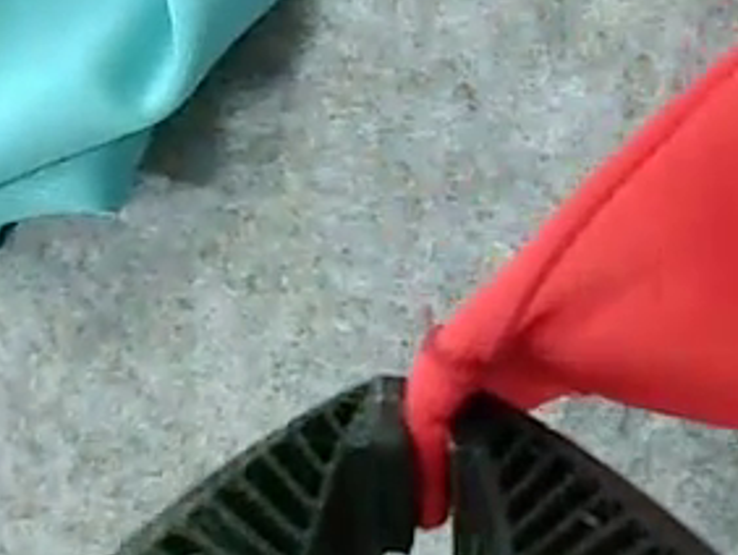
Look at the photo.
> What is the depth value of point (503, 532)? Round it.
11 cm
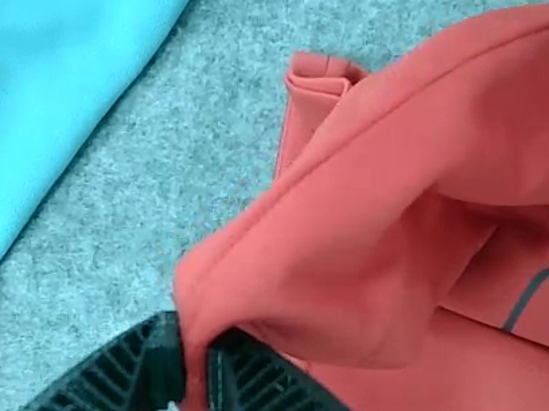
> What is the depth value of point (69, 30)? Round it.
19 cm
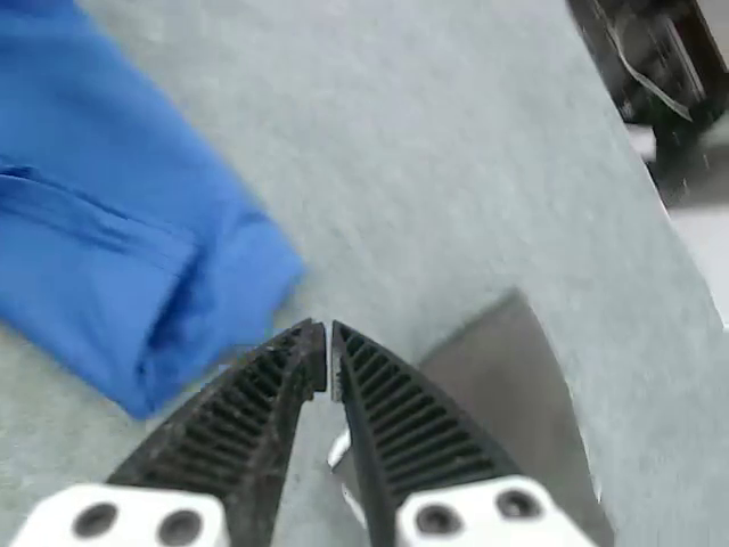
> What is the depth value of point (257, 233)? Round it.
28 cm
